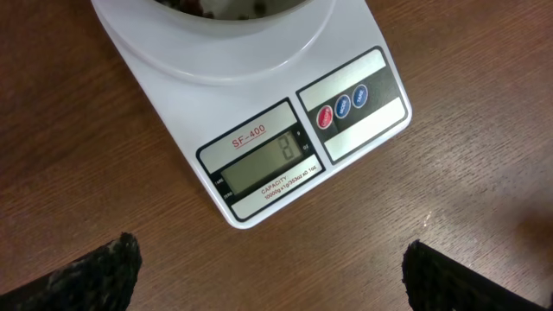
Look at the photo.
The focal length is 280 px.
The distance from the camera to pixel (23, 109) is 17.2 centimeters.
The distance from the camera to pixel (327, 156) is 19.1 centimeters.
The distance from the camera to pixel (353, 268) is 21.5 centimeters.
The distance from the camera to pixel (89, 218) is 18.0 centimeters.
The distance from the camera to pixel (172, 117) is 16.6 centimeters.
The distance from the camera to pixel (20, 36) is 17.1 centimeters.
